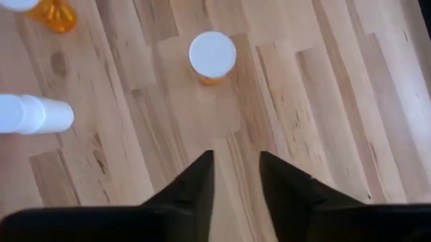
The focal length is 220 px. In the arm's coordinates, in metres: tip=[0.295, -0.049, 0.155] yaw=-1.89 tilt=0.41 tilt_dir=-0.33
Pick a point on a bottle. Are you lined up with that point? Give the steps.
Bottle: pixel (212, 55)
Spot straight below the gripper: (227, 143)
Offset right in the picture ~ -0.018 m
Offset up in the picture ~ 0.087 m
Picture right, in the arm's axes = (cos(yaw), sin(yaw)) = (cos(-1.89), sin(-1.89)) = (-0.314, -0.949)
Picture up, in the arm's axes = (-sin(yaw), cos(yaw)) = (0.949, -0.314)
Move = offset right * picture right + offset up * picture up = -0.018 * (-0.314, -0.949) + 0.087 * (0.949, -0.314) = (0.088, -0.010) m
New position = tip + move = (0.295, -0.049) + (0.088, -0.010) = (0.383, -0.059) m
Distance to move = sqrt(0.088**2 + (-0.010)**2) = 0.089 m
Lined up (within 0.02 m)? 0.089 >= 0.02, so no
